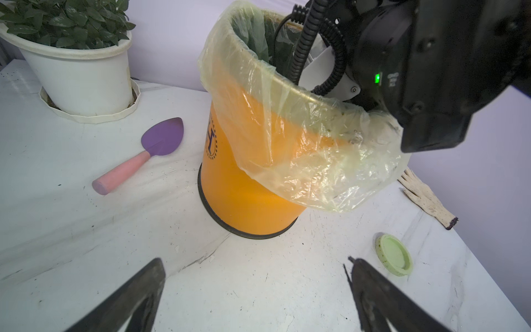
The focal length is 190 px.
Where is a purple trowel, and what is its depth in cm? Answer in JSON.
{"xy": [161, 140], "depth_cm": 39.1}
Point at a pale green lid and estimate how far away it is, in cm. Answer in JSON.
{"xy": [391, 251], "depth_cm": 41.5}
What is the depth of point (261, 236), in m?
0.34
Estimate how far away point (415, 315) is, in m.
0.06
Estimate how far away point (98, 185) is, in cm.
27.7
